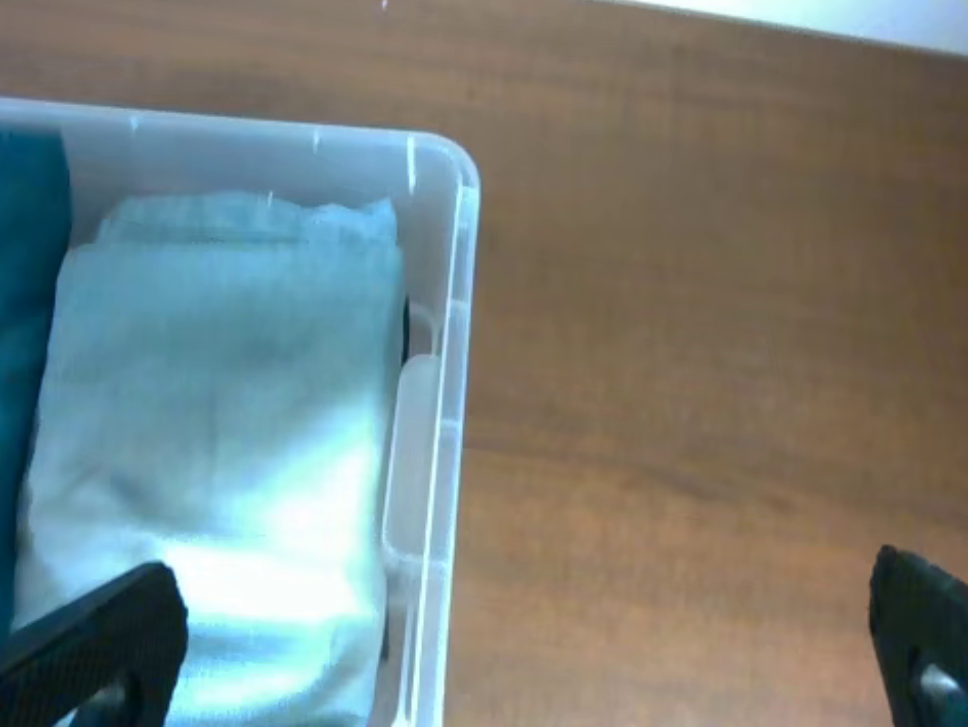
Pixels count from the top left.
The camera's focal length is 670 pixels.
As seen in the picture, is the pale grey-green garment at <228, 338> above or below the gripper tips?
above
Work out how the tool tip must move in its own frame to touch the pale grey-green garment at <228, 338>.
left 11.3 cm / down 3.6 cm / forward 18.0 cm
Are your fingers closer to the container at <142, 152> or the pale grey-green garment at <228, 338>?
the pale grey-green garment
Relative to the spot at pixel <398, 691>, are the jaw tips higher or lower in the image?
higher
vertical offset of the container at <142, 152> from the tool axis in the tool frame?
up 3.0 cm
